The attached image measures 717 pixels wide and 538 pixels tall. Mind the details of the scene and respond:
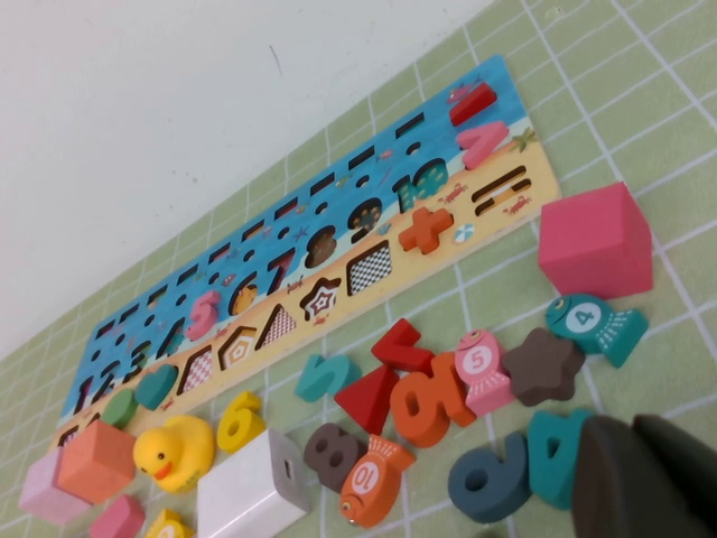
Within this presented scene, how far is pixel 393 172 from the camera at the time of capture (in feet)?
1.65

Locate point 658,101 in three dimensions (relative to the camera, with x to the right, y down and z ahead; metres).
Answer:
(0.173, -0.099, 0.383)

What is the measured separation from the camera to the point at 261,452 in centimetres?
36.0

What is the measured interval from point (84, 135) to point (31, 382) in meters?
0.27

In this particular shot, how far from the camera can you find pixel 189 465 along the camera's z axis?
42.0 centimetres

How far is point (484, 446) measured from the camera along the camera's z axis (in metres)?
0.31

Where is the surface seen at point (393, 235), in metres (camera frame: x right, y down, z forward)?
(0.029, -0.028, 0.450)

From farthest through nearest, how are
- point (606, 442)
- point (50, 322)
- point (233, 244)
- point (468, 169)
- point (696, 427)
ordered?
point (50, 322) → point (233, 244) → point (468, 169) → point (696, 427) → point (606, 442)

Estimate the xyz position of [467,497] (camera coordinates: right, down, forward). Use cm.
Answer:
(4.9, 9.2, 28.6)

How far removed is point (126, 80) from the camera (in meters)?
0.63

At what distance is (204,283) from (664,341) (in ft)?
1.33

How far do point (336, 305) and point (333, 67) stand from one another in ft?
0.92

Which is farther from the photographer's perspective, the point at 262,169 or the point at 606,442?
the point at 262,169

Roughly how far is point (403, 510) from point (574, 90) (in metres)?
0.28

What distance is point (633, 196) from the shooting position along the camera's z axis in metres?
0.35

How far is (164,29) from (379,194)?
0.26 meters

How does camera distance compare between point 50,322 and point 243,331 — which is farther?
point 50,322

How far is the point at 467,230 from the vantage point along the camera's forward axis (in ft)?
1.33

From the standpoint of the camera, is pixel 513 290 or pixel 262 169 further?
pixel 262 169

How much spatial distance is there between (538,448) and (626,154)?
18.2 cm

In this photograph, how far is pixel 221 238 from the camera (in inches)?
25.26

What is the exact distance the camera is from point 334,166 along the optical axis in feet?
1.89

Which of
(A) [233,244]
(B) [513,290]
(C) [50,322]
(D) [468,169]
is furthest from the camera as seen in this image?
(C) [50,322]
